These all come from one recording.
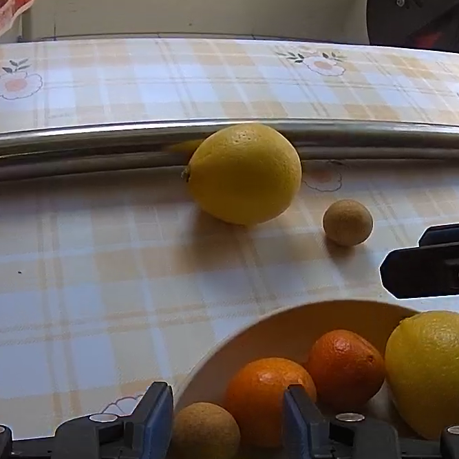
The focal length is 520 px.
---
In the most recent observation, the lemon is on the right.
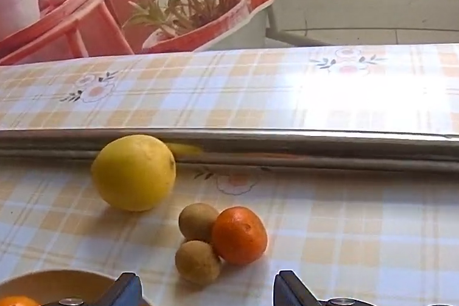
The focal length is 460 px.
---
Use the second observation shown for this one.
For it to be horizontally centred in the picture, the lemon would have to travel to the right.
